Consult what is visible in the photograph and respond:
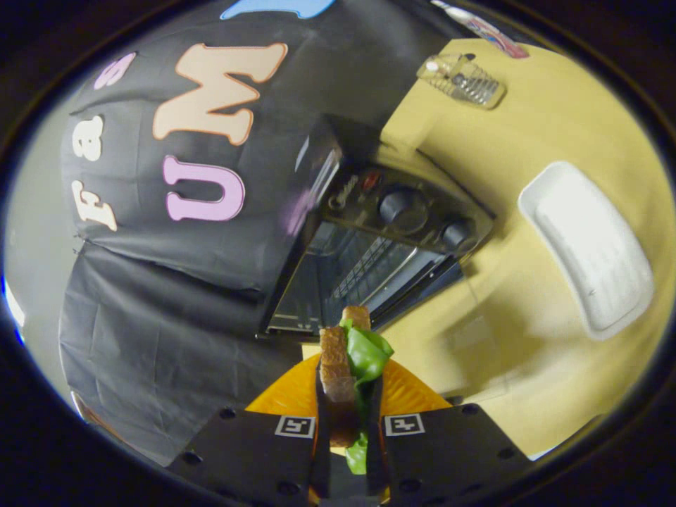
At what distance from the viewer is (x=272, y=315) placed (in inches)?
11.87

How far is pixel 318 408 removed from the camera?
0.249ft

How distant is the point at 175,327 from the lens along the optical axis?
2.627 feet

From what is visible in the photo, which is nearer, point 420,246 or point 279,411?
point 279,411

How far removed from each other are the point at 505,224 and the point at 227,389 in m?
1.12

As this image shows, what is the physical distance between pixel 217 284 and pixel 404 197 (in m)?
1.14

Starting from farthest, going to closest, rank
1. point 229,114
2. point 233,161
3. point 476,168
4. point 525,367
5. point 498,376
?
point 233,161 → point 229,114 → point 476,168 → point 498,376 → point 525,367

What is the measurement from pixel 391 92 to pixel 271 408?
71.2 cm

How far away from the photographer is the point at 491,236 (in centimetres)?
22.5

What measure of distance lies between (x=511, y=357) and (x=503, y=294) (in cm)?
7.9

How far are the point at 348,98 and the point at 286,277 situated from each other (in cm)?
56.0

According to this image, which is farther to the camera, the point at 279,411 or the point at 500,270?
the point at 500,270

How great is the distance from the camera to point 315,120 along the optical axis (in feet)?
1.72

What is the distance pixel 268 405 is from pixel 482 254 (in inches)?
10.34

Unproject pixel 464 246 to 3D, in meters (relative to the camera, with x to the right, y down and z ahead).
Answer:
(0.115, -0.009, 0.188)

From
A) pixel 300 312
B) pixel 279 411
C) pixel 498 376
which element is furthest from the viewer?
pixel 300 312

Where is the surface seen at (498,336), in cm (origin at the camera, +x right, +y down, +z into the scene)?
(16.9, 9.9, 18.6)

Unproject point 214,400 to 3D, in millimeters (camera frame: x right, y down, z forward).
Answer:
(-557, 726, 699)

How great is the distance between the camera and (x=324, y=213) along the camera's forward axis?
0.548ft

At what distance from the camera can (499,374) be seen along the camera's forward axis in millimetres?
165

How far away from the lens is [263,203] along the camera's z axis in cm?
73.8

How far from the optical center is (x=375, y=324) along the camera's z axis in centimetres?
32.7

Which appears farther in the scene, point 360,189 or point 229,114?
point 229,114
